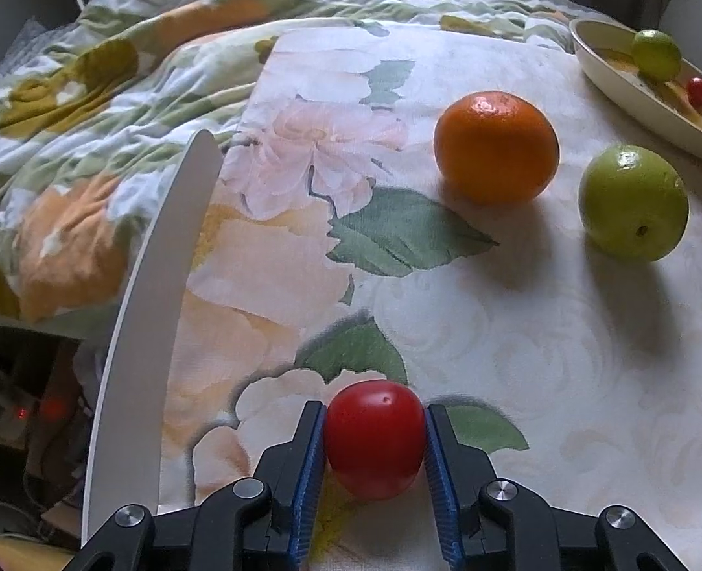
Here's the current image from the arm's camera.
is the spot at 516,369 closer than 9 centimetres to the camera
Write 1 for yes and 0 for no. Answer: 0
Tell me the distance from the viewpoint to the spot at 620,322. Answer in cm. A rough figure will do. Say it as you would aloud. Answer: Fourteen centimetres
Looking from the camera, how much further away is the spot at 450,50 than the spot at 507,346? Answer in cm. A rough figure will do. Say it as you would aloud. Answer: Thirteen centimetres
